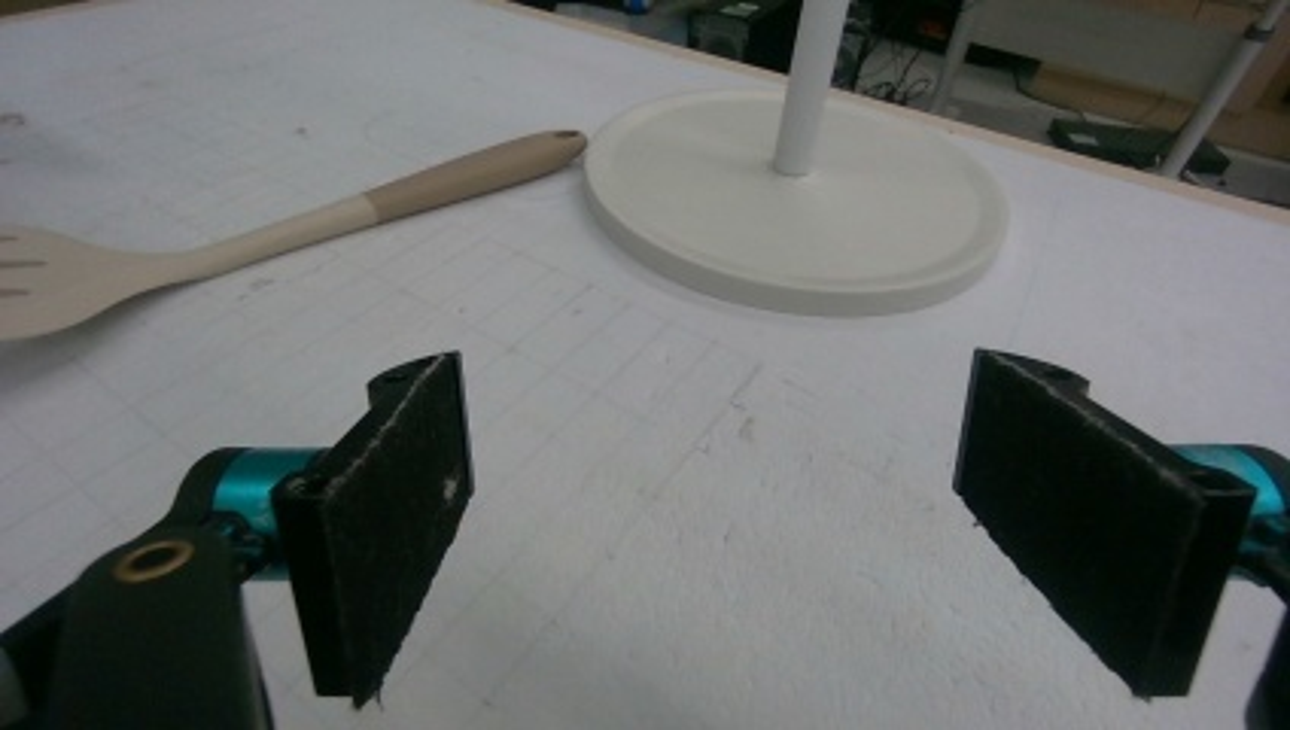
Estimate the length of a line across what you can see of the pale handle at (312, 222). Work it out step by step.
True size ≈ 19.5 cm
Edges: (164, 267), (586, 140)
Size in pixels = √((586 − 164)² + (267 − 140)²) = 441 px
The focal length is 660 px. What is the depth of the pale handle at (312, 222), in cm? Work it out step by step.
Depth = focal length × true size / size in pixels = 660 × 19.5 / 441 = 29.2 cm
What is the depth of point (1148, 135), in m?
1.890
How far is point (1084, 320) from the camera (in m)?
0.271
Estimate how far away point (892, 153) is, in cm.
35.1
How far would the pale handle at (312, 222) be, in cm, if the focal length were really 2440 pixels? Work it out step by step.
Depth = focal length × true size / size in pixels = 2440 × 19.5 / 441 = 107.9 cm
